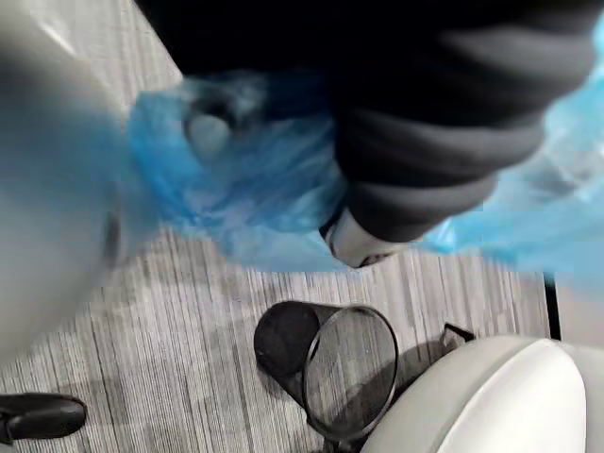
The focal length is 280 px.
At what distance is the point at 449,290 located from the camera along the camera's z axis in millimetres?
1092

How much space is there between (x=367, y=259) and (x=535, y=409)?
69.5 cm

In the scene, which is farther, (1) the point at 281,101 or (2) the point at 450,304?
(2) the point at 450,304

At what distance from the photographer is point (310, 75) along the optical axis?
70 millimetres

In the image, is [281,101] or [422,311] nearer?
[281,101]

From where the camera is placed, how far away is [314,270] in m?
0.131

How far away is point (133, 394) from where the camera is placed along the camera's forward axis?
535 millimetres

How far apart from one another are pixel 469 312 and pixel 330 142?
1.295 m

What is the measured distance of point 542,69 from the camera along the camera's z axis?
4.2 cm

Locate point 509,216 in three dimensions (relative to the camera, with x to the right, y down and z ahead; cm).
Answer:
(6.5, -0.6, 9.5)

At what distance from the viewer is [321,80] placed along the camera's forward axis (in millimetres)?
70

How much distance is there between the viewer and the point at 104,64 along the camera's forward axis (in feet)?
1.705

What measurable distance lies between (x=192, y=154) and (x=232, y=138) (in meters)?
0.016

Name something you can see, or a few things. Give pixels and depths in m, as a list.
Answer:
- blue bag (245, 178): 0.096 m

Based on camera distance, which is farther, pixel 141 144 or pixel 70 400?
pixel 70 400

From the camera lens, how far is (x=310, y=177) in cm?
9.0

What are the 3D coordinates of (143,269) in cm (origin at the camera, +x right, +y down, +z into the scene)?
(-32.3, 6.7, 55.2)

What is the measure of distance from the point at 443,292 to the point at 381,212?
1129 millimetres
